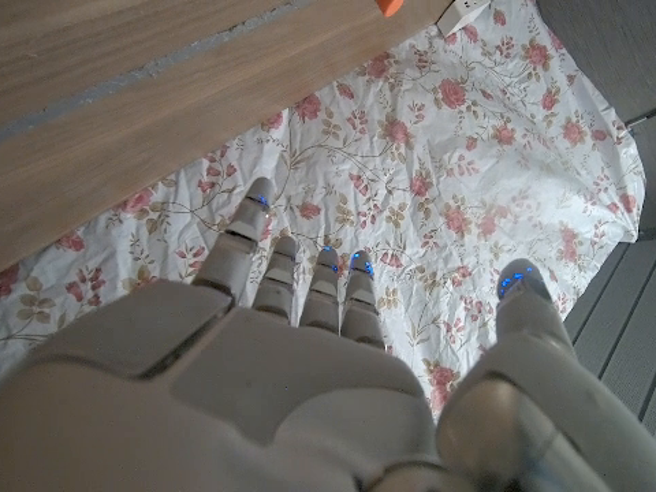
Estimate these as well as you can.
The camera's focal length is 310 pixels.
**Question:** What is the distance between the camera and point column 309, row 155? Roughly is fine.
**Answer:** around 660 mm

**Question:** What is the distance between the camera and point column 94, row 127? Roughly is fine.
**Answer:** around 362 mm

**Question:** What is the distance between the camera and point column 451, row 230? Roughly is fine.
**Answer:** around 704 mm

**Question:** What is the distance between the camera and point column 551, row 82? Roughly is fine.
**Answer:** around 878 mm

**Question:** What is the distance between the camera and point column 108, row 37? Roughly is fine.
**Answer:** around 284 mm

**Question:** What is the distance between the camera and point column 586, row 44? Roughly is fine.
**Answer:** around 1566 mm

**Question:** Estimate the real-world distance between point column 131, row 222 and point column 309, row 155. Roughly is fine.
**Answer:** around 340 mm

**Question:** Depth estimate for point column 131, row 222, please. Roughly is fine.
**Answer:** around 553 mm

